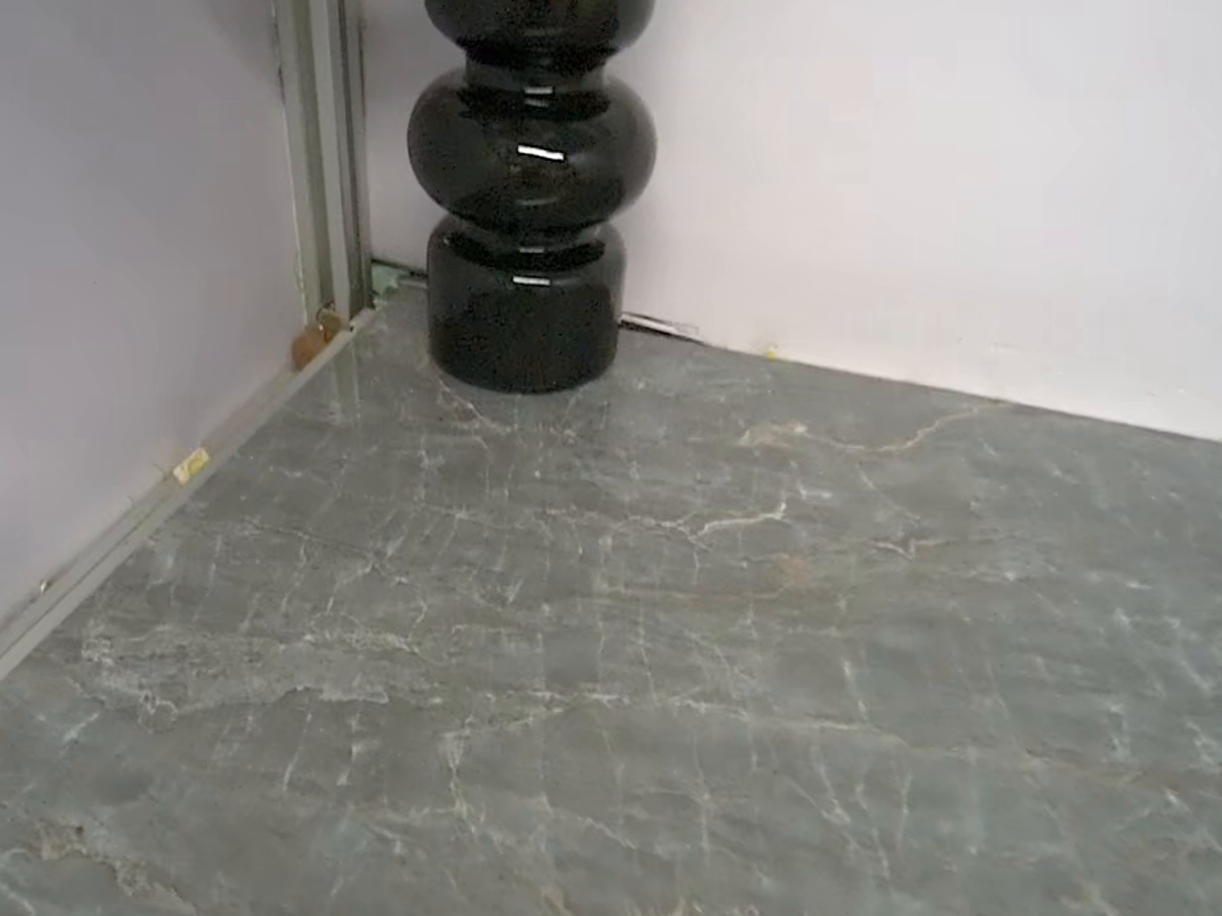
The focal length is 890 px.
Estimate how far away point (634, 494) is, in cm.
34.5
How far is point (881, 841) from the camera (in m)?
0.234
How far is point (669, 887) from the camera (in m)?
0.222
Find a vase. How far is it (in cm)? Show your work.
Location: (533, 148)
Edge pixels: (413, 112), (650, 123)
Size in the image = √((650 − 413)² + (123 − 112)²) = 237 px
True size ≈ 9.5 cm
Distance = focal length × true size ÷ size in the image = 890 × 9.5 ÷ 237 = 35.7 cm
